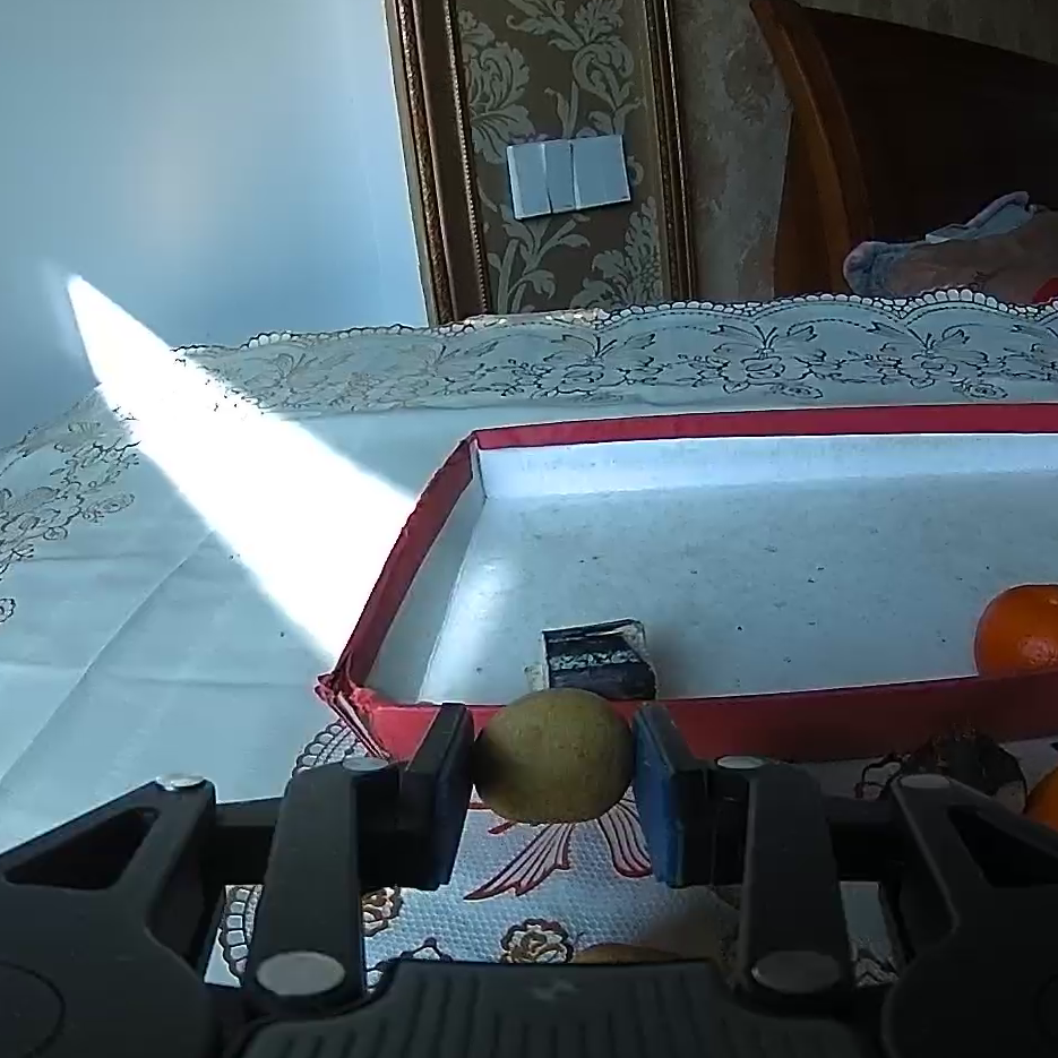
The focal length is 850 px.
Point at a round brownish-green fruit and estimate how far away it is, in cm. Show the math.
Position in the image: (557, 756)
Edges: (552, 689), (552, 822)
Span in pixels = 822 - 689 = 133 px
True span ≈ 2.3 cm
Distance = focal length * true span / span in pixels = 850 * 2.3 / 133 = 14.7 cm
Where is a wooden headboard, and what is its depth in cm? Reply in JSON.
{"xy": [914, 128], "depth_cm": 126.0}
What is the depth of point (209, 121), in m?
0.762
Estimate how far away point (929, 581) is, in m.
0.298
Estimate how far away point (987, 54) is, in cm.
146.1
